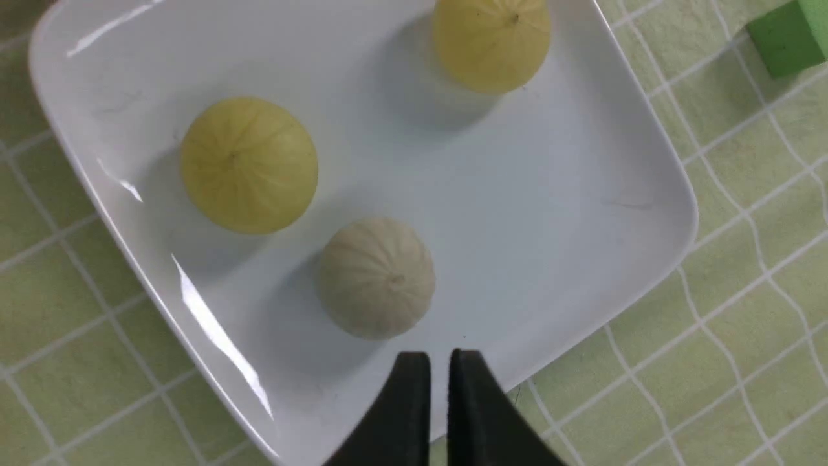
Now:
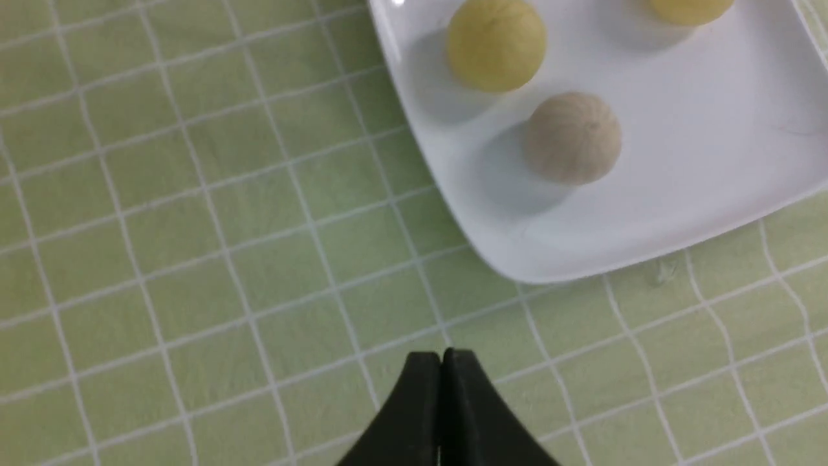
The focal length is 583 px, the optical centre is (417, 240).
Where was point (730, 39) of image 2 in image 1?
[549, 101]
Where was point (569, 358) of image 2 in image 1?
out of view
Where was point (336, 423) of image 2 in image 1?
out of view
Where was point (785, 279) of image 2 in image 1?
[637, 375]
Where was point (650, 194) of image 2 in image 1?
[480, 312]
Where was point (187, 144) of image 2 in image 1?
out of view
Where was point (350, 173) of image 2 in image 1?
[94, 366]
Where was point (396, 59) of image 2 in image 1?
[120, 213]
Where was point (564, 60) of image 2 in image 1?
[353, 163]
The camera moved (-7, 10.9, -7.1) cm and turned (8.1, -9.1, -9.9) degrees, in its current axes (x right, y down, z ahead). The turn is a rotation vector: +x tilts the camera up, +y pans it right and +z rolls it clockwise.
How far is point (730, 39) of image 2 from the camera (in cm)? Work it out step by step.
In image 1: (549, 101)
Lens distortion: small
With the camera's turn undone = (549, 101) rotated by (-8.1, 9.1, 9.9) degrees = (663, 214)
Disparity in y = 214 - 39 = 175 px
Pixels from centre = 214 - 240 = -26 px
Depth = (focal length * move down - pixels from centre * move ahead) / disparity = (583 * 10.9 - (-26) * (-7.1)) / 175 = (6354.7 - 184.6) / 175 = 6170.1 / 175 = 35.3 cm
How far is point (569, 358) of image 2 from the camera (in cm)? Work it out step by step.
In image 1: out of view, so can't triangulate
Estimated depth ≈ 32.5 cm
